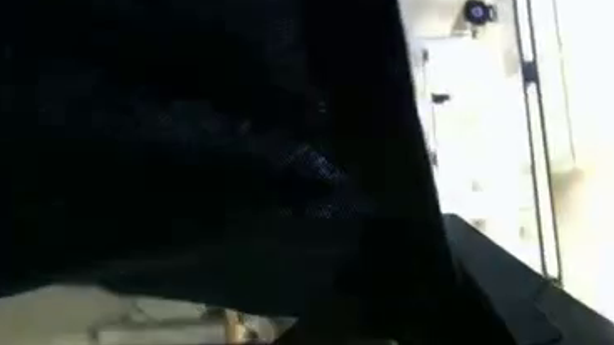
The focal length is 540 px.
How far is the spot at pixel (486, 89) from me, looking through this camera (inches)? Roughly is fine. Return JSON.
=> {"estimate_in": 110}
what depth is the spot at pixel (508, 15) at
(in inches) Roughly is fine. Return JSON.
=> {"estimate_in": 108}
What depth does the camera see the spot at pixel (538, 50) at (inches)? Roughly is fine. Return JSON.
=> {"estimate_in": 102}
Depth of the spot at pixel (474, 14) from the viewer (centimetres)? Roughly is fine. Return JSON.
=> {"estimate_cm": 288}
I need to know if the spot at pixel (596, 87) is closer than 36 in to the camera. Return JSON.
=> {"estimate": false}
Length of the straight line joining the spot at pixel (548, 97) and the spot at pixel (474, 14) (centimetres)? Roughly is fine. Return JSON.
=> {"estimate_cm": 66}
